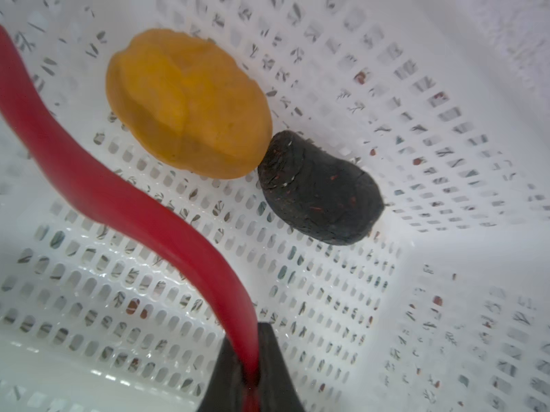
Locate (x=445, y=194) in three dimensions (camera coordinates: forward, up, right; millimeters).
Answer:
(176, 8, 117)

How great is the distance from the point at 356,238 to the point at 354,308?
0.318 ft

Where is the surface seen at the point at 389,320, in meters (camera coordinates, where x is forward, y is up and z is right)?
(0.214, -0.094, 0.098)

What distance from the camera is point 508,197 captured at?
0.516 feet

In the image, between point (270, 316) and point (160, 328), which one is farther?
point (270, 316)

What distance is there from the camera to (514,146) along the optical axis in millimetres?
132

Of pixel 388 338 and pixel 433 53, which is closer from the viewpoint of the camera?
pixel 433 53

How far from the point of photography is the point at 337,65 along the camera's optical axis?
12.2 cm

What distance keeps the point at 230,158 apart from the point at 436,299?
193 mm

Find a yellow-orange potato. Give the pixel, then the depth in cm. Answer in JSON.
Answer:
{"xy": [189, 103], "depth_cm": 10.1}

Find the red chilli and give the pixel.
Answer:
(99, 185)

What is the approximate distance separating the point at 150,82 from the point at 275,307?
0.530 ft

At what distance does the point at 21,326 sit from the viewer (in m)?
0.12

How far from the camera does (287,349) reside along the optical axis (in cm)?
18.6

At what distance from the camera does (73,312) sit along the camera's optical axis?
0.13m

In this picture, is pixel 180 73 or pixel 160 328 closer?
pixel 180 73

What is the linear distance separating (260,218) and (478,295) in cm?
16.4

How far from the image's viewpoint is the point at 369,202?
142 millimetres

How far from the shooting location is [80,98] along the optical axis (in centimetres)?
12.5
